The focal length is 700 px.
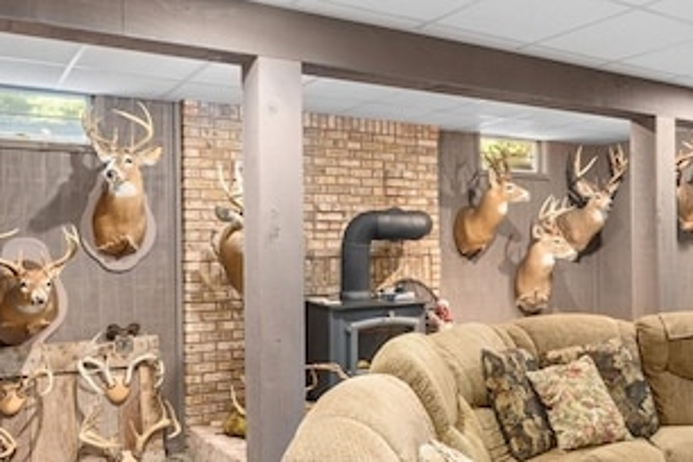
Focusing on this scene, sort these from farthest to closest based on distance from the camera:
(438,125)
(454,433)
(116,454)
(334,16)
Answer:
(438,125) > (116,454) > (334,16) > (454,433)

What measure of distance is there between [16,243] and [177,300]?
3.55ft

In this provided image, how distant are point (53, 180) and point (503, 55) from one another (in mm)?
2997

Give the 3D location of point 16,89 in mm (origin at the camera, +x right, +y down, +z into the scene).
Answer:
(-2101, -904, 4643)

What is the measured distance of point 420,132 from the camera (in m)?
5.94

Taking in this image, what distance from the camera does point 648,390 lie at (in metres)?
3.56

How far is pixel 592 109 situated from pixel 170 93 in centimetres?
277

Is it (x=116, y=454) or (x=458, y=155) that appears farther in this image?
(x=458, y=155)

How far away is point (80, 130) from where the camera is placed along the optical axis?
4805mm

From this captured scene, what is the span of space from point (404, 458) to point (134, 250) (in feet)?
11.1

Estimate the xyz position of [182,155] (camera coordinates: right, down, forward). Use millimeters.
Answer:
(-1150, -534, 5037)

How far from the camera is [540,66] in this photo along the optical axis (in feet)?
13.2

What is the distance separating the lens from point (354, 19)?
3337 millimetres

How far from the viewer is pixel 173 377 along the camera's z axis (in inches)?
197

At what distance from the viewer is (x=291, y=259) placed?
3170mm

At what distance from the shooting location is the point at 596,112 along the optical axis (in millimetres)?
4393

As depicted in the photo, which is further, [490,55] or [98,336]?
[98,336]

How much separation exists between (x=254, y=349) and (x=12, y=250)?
2.29 metres

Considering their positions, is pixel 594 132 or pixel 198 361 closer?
pixel 198 361

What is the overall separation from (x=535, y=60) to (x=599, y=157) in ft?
10.8

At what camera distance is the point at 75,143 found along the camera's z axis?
4.76m

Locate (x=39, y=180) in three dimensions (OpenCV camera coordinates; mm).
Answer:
(-1985, -328, 4690)

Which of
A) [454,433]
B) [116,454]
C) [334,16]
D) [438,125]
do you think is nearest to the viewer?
[454,433]
